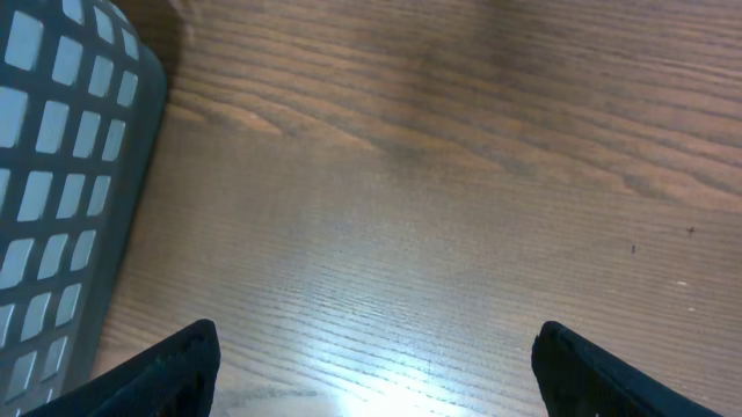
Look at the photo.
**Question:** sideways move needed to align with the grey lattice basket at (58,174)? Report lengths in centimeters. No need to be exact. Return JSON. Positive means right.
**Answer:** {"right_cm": -17}

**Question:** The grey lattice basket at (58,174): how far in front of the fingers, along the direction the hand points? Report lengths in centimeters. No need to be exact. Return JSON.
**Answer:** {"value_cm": 12}

